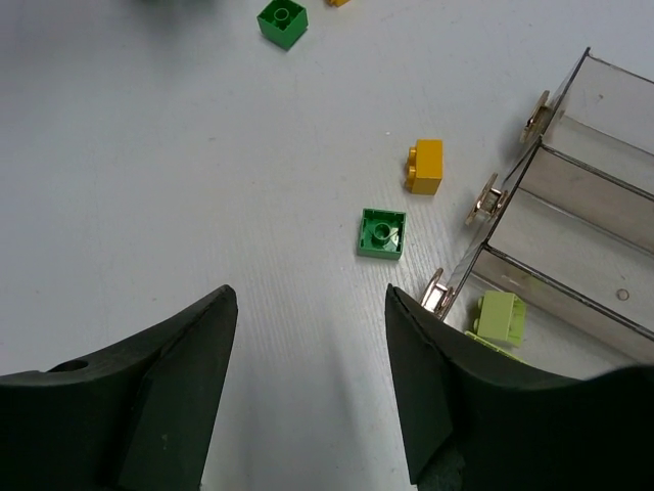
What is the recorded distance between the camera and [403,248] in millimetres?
289

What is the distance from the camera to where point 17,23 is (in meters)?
0.405

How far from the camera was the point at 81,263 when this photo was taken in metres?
0.332

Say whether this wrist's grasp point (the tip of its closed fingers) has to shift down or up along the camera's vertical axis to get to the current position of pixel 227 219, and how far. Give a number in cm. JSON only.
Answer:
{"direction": "up", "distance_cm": 4.3}

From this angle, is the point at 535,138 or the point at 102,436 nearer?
the point at 102,436

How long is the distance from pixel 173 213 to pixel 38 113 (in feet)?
0.589

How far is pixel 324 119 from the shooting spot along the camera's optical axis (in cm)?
34.5

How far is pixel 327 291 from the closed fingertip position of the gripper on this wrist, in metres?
0.159

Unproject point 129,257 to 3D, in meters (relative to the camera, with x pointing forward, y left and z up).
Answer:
(0.329, 0.164, -0.005)

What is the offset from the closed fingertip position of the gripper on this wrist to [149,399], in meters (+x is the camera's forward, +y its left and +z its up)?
(-0.072, 0.028, -0.012)

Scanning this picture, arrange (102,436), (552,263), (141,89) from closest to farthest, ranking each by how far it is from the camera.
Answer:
(102,436)
(552,263)
(141,89)

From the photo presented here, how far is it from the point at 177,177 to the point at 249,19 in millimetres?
171

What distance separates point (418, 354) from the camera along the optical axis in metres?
0.099

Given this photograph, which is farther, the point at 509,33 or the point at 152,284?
the point at 509,33

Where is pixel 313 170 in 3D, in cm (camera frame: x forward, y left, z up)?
(33.4, 1.2, 6.8)

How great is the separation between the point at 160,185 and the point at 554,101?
310 mm

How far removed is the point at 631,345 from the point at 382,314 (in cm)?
15.9

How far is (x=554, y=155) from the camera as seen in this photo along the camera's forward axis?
0.257 metres

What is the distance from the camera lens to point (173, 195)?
1.115 feet

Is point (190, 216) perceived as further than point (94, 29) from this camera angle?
No

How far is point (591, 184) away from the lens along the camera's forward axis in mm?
261

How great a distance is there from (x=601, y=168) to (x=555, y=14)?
15.0 centimetres

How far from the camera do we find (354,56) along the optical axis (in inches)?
14.12

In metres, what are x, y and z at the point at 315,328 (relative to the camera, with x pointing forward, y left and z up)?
(0.302, 0.009, -0.058)

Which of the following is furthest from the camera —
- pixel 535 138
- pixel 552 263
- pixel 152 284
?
pixel 152 284

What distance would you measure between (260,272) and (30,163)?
0.244m

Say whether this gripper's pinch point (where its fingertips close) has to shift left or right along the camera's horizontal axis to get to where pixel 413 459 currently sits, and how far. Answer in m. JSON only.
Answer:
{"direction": "right", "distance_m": 0.029}
